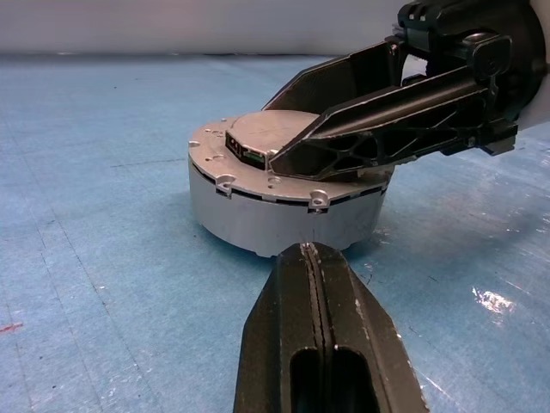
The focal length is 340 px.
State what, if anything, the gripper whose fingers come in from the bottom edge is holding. It isn't holding anything; its black fingers are closed together.
I want to know how far the spot at [318, 318] is from the camera. I need it in inches. Roughly 2.6 in.
Could you check which is nearer to the camera, the spot at [491, 347] or the spot at [170, 394]? The spot at [170, 394].
What distance separates the spot at [469, 304] from the camera in inches? Roughly 5.3 in.
How far from the camera would you say the motor housing at [284, 202] is in inches? Roughly 4.5 in.
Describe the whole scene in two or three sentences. A round, silver-grey metal device with a raised cap and small notches around its rim sits on a scuffed light blue surface. A black robotic gripper reaches in from the upper right with its fingers around the raised cap, while another pair of black gripper fingers points in from the bottom edge. A plain greyish wall or panel runs along the back.
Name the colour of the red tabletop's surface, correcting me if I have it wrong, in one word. Blue
